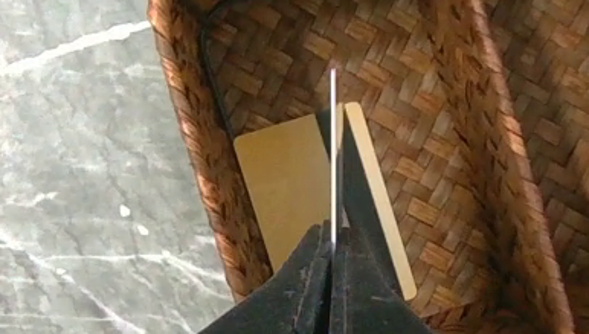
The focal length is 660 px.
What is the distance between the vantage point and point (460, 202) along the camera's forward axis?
271mm

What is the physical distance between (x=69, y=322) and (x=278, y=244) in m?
0.09

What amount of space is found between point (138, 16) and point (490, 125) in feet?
0.49

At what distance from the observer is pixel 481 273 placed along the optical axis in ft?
0.89

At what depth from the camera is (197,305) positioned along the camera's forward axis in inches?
10.99

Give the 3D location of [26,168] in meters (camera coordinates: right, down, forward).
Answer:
(-0.107, 0.001, 0.278)

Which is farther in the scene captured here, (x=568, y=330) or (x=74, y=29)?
(x=74, y=29)

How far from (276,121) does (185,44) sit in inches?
2.48

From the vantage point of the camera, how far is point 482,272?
271 mm

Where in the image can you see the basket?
(495, 179)

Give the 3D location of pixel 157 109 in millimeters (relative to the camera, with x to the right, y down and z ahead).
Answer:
(-55, -24, 276)

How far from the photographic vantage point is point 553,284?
0.645 ft

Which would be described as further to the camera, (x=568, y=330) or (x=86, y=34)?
(x=86, y=34)

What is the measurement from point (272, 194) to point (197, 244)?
38 millimetres

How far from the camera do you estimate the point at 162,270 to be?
279 mm

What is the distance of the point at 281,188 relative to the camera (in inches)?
10.69

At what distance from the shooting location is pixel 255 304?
0.10 meters
